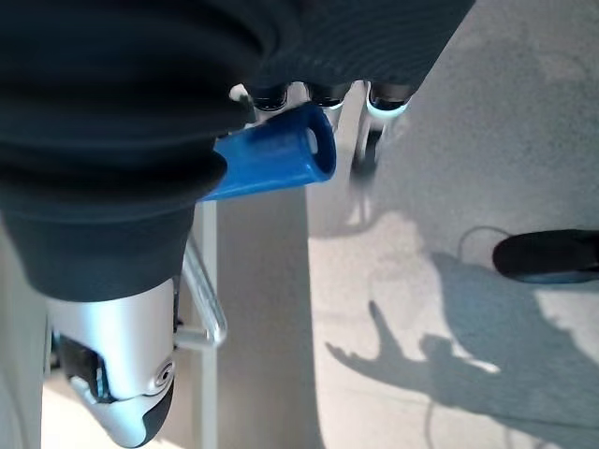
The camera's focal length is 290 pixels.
Operator: In this photo, does the surface at (463, 64) lie less than 30 centimetres from the point the shot was taken from? (Y/N)
Robot: N.
Operator: If you measured from the camera, would the surface at (171, 275) or the surface at (461, 238) be closer?
Robot: The surface at (171, 275).
Operator: Which is nearer to us in this shot, the surface at (365, 420) or the surface at (537, 184)?
Robot: The surface at (537, 184).
Operator: Determine the distance from the surface at (171, 275) to the surface at (352, 388). Don't use digits.
Robot: Fifty-four centimetres.
Operator: Q: distance between the surface at (463, 64) and the surface at (537, 184)? Don't use digits.
Robot: Twenty-three centimetres.
Operator: What depth does the camera see the surface at (445, 287) at? Don't use digits.
Robot: Fifty centimetres.
